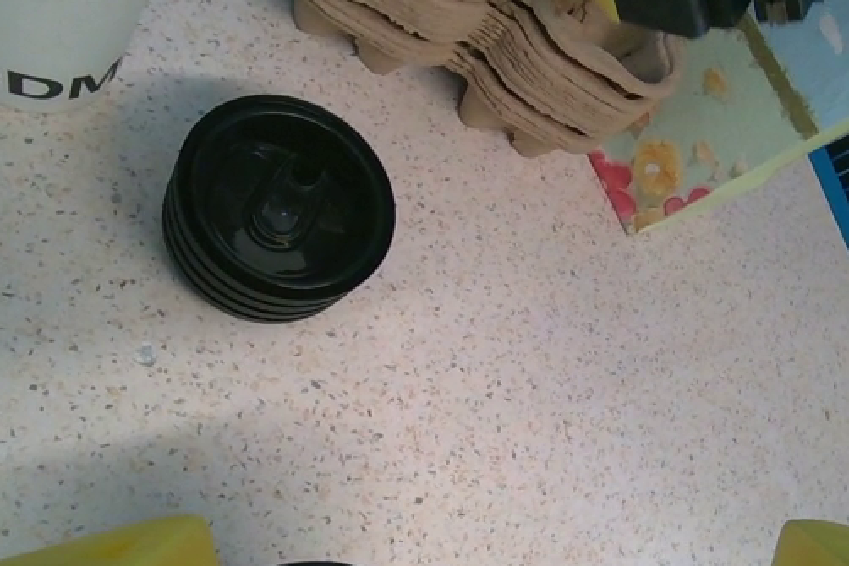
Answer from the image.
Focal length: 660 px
Q: What's the camera's distance to the black lid near x=278, y=200? No need to be exact.
A: 0.28 m
Q: Can the hand, opened 0.2 m, get around the black lid near x=278, y=200? (yes/no)
A: Yes
